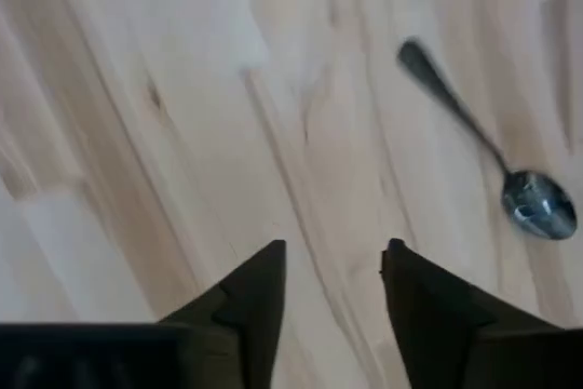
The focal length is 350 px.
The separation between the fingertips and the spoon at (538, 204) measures 19.7 cm.
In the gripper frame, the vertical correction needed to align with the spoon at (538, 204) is 3.2 cm down.
